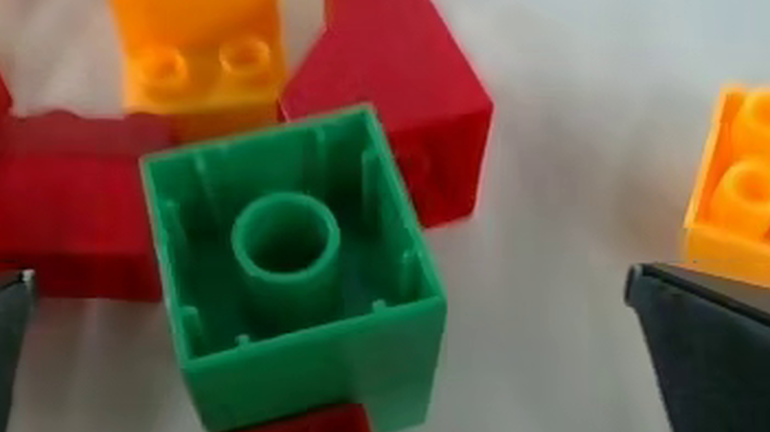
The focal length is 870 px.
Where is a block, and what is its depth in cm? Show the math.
Pixel: (303, 292)
Edges: (266, 131), (328, 403)
Span in the image = sqrt((328 - 266)^2 + (403 - 131)^2) = 279 px
Physical span ≈ 3.7 cm
Depth = focal length * physical span / span in the image = 870 * 3.7 / 279 = 11.5 cm
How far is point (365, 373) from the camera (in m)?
0.112
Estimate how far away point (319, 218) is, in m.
0.112
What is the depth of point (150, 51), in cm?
16.3
